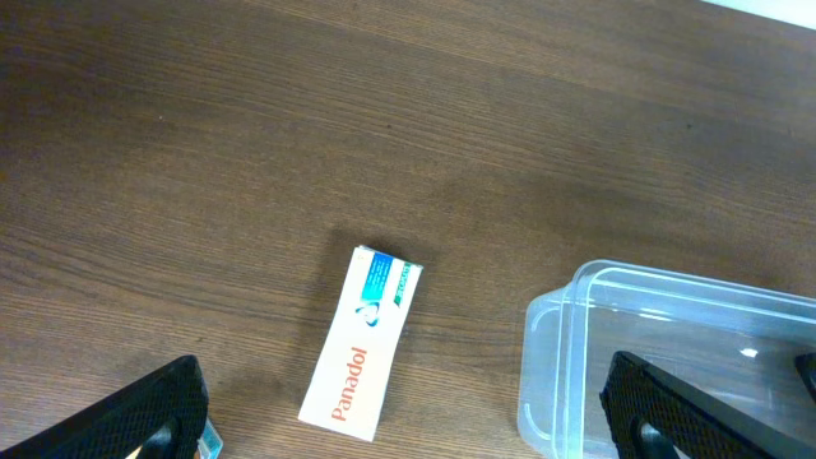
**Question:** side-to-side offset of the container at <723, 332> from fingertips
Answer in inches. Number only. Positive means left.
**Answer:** -10.6

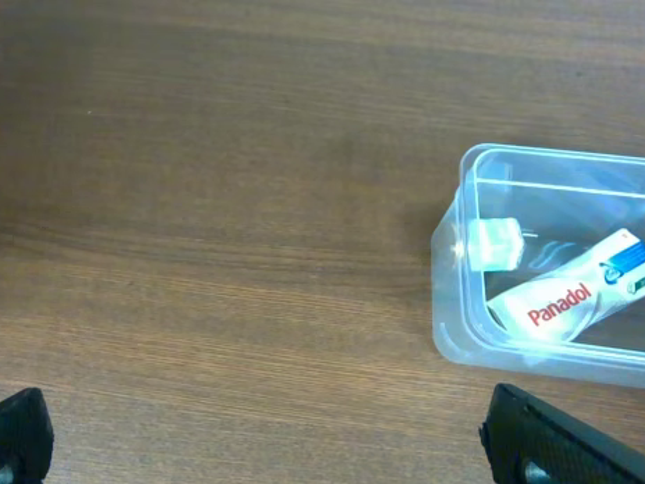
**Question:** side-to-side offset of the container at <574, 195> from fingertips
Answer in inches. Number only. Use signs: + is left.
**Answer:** -8.4

